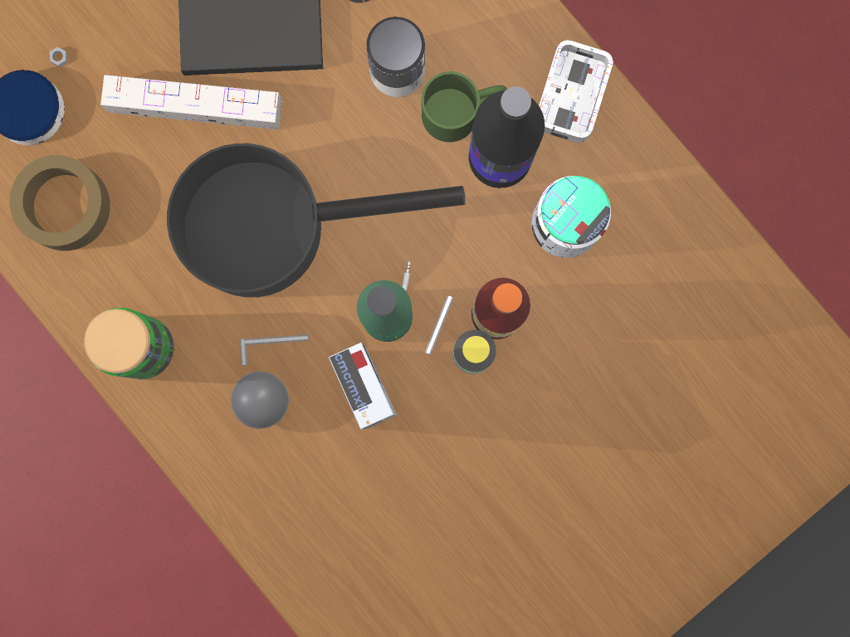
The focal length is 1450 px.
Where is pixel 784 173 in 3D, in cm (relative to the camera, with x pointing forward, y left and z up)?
(253.6, -62.9, 25.3)

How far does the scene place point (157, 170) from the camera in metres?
1.732

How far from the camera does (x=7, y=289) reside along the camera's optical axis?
8.272 ft

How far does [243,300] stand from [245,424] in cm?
15.3

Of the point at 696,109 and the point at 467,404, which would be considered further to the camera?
the point at 696,109

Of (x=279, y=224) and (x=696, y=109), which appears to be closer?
(x=279, y=224)

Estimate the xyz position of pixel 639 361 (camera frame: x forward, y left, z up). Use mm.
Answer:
(1716, -254, -51)

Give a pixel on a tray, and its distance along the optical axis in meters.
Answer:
(574,90), 1.736 meters

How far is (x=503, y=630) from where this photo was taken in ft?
5.558

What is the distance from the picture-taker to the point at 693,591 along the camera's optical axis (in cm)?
169.7

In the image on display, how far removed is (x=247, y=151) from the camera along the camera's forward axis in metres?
1.667

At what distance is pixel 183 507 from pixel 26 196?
3.038ft

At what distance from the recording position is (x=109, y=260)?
1725 millimetres

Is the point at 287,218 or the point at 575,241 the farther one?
the point at 287,218

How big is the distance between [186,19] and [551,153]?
463 mm

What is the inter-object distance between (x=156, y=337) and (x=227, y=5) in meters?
0.416

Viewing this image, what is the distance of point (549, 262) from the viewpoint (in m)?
1.724

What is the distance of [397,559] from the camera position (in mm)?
1700

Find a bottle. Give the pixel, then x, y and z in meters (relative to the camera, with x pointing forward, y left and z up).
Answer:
(500, 308), at (1.489, -0.078, 0.011)
